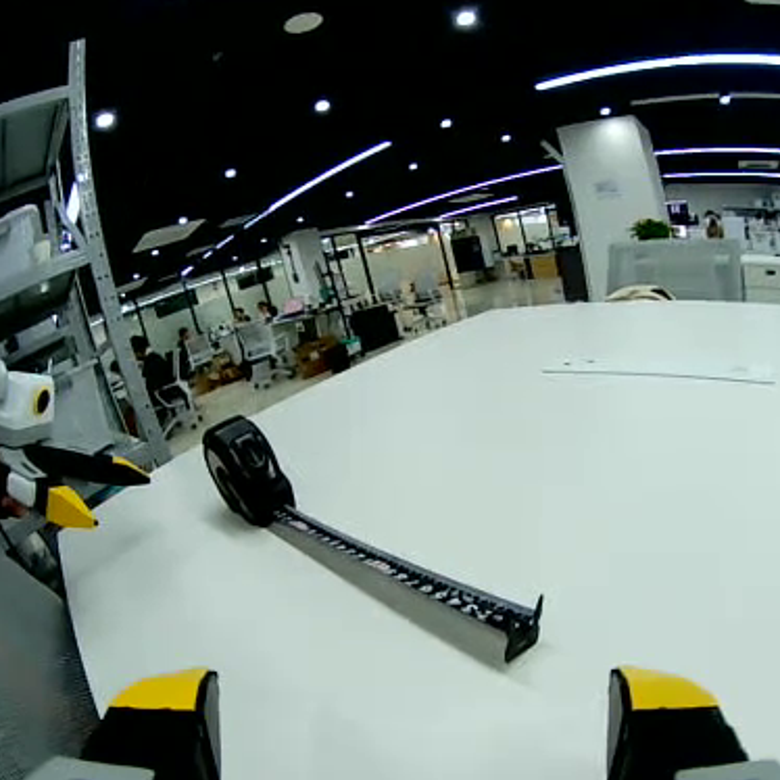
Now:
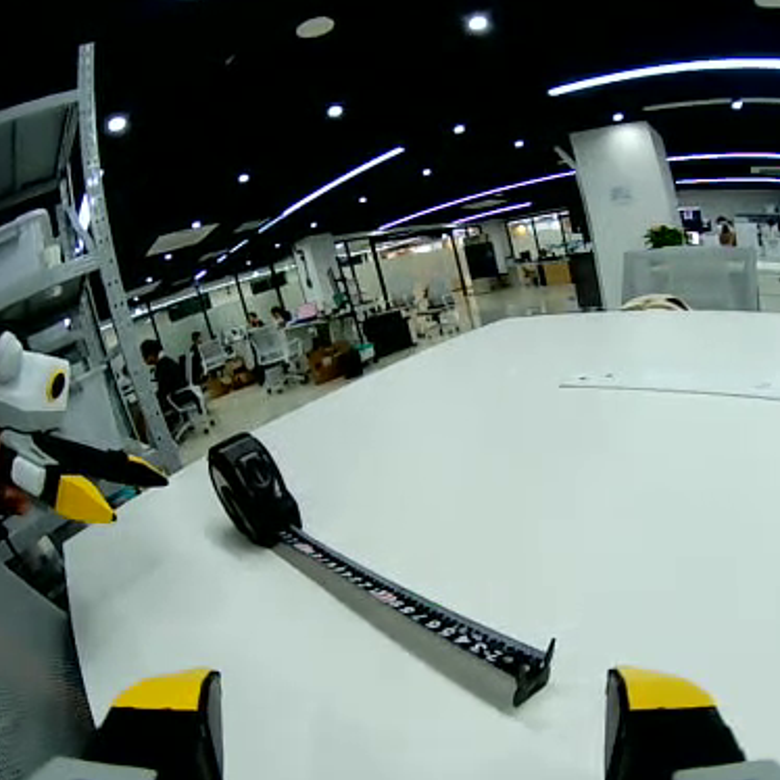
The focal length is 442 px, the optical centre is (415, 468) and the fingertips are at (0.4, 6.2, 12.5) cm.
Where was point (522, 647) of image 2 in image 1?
[512, 606]
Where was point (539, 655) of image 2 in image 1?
[528, 613]
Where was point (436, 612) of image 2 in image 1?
[428, 577]
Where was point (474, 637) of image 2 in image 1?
[465, 599]
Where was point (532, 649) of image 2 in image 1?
[521, 607]
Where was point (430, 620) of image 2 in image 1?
[423, 585]
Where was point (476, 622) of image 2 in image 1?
[467, 585]
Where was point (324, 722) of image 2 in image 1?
[323, 718]
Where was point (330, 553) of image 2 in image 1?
[324, 529]
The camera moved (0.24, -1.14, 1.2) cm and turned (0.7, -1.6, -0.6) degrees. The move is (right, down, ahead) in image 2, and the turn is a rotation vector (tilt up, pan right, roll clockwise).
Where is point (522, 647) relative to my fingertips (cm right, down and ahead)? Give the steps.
Same point in image 1: (512, 606)
Lens distortion: too large to triangulate
Estimated depth ≈ 17.6 cm
Right of the camera ≈ 4.6 cm
Down from the camera ≈ 7.8 cm
From the fingertips = (right, down, depth) − fingertips = (4.6, 7.8, 17.6) − (0.4, 6.2, 12.5) = (4.2, 1.6, 5.1) cm
If I closed now, would that point be between the fingertips? no
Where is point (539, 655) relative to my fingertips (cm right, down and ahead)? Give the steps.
Same point in image 1: (528, 613)
Lens distortion: too large to triangulate
Estimated depth ≈ 16.9 cm
Right of the camera ≈ 5.2 cm
Down from the camera ≈ 7.9 cm
From the fingertips = (right, down, depth) − fingertips = (5.2, 7.9, 16.9) − (0.4, 6.2, 12.5) = (4.8, 1.7, 4.4) cm
If I closed now, would that point be between the fingertips? no
